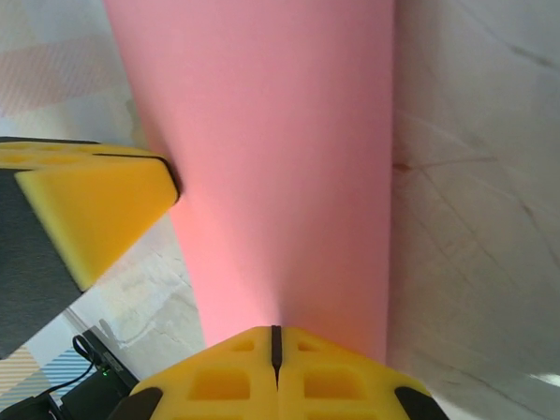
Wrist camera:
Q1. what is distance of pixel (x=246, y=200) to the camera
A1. Maybe 97 millimeters.

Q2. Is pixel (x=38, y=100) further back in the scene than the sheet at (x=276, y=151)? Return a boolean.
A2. true

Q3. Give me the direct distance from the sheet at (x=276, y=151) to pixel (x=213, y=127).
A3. Estimated: 21 millimeters.

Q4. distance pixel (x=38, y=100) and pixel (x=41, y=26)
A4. roughly 57 millimeters

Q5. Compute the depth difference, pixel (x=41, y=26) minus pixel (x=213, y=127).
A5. It's 47 millimeters deeper.

